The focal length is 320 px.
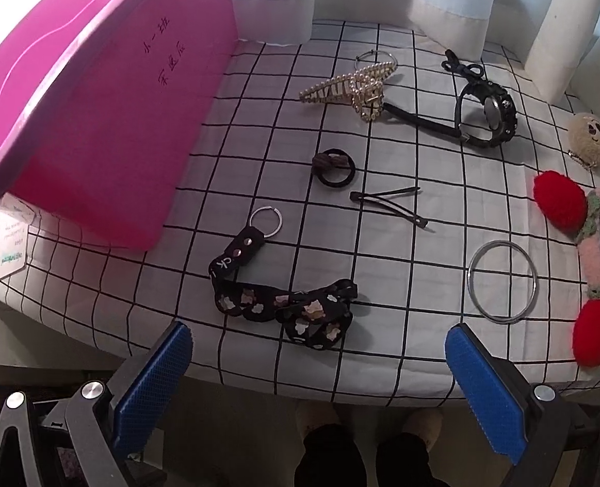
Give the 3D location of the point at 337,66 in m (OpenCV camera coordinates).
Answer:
(0.040, -0.203, 0.320)

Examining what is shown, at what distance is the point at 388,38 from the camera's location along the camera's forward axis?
332mm

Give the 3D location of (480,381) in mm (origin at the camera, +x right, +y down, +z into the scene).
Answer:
(55, 44, 80)

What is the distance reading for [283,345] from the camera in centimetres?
23.6

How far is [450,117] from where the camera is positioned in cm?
28.4

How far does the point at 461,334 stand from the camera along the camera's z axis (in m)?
0.097

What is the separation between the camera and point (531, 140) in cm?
26.6

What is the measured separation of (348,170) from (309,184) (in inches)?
1.47

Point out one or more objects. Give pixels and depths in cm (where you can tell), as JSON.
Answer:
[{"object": "black watch", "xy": [487, 113], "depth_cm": 26.3}, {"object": "key-ring strap", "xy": [284, 304]}, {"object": "paper tag", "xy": [7, 247]}, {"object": "pink strawberry headband", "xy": [593, 263]}, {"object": "black hair tie", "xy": [334, 167]}, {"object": "silver bangle", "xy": [503, 281]}]

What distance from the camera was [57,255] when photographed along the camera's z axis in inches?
11.14

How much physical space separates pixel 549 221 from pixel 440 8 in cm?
26.5

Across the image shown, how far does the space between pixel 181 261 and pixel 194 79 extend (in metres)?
0.169

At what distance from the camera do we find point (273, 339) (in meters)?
0.238

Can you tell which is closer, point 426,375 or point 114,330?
point 426,375

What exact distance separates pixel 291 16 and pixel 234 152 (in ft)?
0.607

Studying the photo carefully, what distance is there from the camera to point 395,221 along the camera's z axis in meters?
0.257

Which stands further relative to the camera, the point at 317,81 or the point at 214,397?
the point at 214,397
